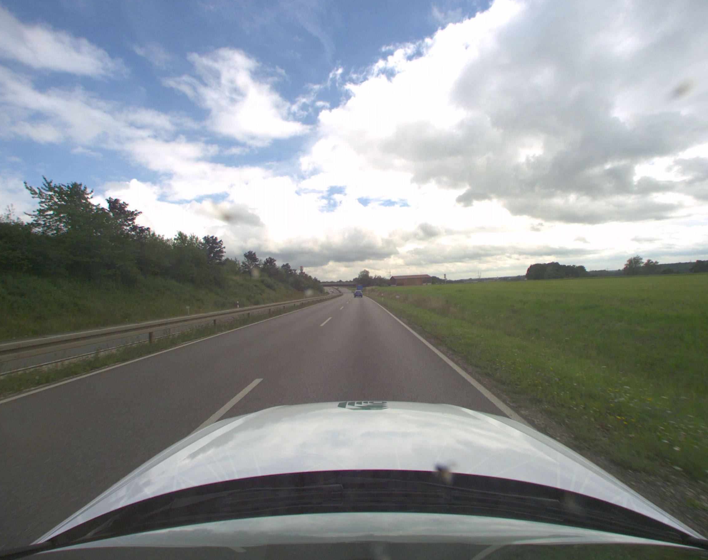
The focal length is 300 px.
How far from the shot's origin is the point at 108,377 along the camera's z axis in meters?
5.69

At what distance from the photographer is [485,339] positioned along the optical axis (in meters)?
9.26

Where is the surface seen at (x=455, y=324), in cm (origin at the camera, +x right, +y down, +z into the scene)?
(481, 209, 1401)

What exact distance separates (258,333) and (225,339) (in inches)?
58.2

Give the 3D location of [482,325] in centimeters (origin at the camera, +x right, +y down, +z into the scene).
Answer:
(596, 211, 1378)

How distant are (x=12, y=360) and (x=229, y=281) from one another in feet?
180

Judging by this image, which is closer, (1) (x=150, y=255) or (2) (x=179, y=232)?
(1) (x=150, y=255)

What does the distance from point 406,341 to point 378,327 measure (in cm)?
338

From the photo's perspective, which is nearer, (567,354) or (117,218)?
(567,354)

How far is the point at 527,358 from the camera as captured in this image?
6.32 metres

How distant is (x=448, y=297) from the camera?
984 inches

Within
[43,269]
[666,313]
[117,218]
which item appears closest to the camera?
[666,313]

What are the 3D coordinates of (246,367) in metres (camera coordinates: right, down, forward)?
(-2.21, 1.78, 6.16)

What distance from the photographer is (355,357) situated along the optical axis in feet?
21.7

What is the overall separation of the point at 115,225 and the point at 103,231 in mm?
4080

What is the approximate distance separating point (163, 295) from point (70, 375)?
31.9 m

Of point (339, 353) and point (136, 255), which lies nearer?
point (339, 353)

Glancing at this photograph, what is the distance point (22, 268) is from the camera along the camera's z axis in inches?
885

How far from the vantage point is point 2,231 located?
22377 mm

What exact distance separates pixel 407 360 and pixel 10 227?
31859 millimetres

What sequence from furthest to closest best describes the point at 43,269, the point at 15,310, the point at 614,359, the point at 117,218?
the point at 117,218
the point at 43,269
the point at 15,310
the point at 614,359

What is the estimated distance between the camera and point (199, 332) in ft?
39.3

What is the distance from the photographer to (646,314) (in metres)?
8.19
